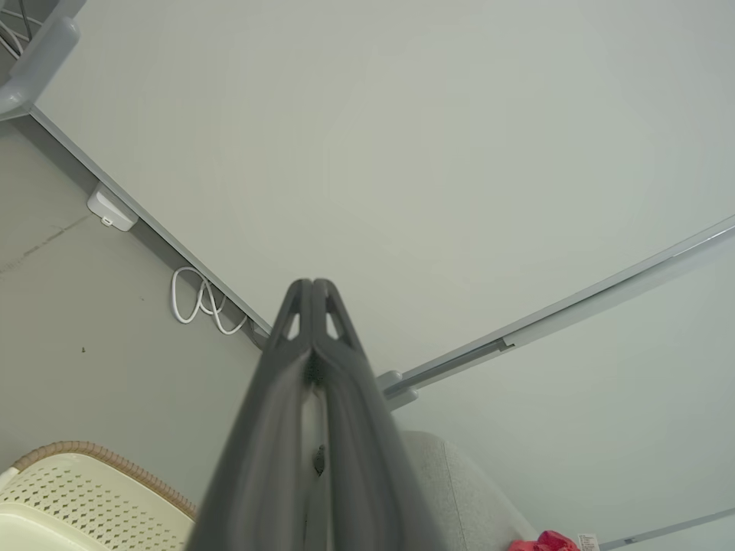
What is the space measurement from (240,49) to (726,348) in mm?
1215

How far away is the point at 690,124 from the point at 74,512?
1056 millimetres

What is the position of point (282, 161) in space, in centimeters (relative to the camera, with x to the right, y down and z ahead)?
(-15.1, -20.5, 65.5)

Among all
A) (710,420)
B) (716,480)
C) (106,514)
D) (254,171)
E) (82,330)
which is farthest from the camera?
(716,480)

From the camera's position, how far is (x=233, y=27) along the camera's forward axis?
0.538m

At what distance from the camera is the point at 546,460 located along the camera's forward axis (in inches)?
45.95

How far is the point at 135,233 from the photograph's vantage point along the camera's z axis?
2.437 feet

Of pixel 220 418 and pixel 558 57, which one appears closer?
pixel 558 57

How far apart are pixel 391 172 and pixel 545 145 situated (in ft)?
0.860

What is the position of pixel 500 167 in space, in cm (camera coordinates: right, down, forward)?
(23.3, -19.1, 68.2)

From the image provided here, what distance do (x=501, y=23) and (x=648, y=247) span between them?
527 millimetres

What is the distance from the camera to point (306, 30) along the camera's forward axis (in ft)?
1.799

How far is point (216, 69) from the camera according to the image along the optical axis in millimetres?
567

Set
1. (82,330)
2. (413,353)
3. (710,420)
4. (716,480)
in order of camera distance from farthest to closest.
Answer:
1. (716,480)
2. (710,420)
3. (413,353)
4. (82,330)

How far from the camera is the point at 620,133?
2.163ft

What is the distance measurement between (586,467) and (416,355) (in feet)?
2.332

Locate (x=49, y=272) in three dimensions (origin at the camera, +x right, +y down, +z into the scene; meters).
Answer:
(-0.510, -0.004, 0.539)

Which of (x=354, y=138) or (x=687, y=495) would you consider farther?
(x=687, y=495)

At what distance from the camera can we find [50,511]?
38.2cm

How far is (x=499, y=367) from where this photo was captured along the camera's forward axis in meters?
0.954

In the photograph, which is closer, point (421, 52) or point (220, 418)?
point (421, 52)

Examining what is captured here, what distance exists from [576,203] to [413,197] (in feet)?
0.984

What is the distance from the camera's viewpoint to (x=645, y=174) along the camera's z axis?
27.65 inches
